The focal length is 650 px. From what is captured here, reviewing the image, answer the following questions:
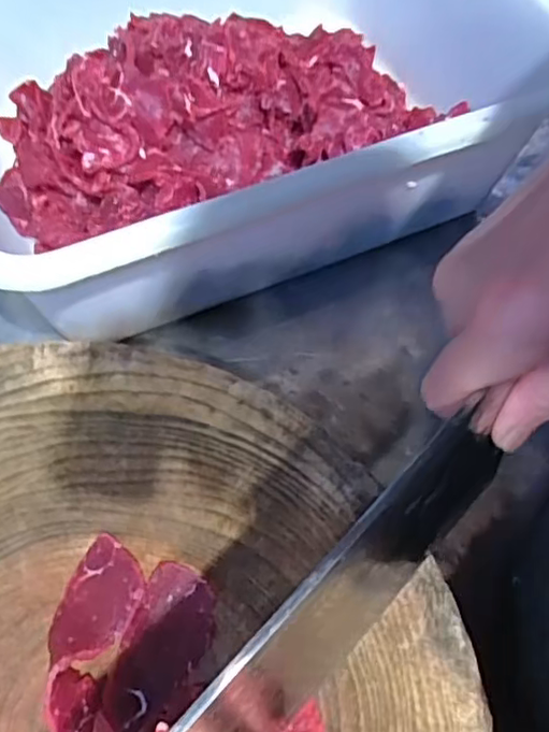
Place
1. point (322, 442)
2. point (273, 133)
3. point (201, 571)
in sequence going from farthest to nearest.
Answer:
1. point (273, 133)
2. point (322, 442)
3. point (201, 571)

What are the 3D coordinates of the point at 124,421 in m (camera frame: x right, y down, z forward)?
(-0.081, 0.031, 0.347)

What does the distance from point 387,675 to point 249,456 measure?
12.4 cm

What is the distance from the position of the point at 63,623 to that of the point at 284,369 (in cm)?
26.1

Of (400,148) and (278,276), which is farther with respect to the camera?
(278,276)

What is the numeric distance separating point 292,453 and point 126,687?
138 mm

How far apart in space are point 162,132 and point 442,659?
0.393 m

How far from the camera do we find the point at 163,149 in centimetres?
49.3

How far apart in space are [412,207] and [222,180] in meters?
0.142

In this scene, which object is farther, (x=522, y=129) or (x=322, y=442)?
(x=522, y=129)

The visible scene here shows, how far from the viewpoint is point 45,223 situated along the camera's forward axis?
1.589ft

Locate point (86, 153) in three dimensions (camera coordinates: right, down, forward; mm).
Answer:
(-140, -155, 493)

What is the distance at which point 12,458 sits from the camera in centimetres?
33.4

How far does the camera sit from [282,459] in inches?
13.32

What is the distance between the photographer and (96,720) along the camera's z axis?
26.0cm

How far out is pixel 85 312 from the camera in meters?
0.441

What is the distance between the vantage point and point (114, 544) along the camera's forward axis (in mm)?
300

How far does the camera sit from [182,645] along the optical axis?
0.283m

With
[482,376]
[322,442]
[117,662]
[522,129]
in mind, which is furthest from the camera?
[522,129]

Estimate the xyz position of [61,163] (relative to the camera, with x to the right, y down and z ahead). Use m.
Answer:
(-0.161, -0.149, 0.500)

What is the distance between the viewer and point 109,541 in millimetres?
302

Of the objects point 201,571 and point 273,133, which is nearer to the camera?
point 201,571

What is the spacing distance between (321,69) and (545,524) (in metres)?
0.385
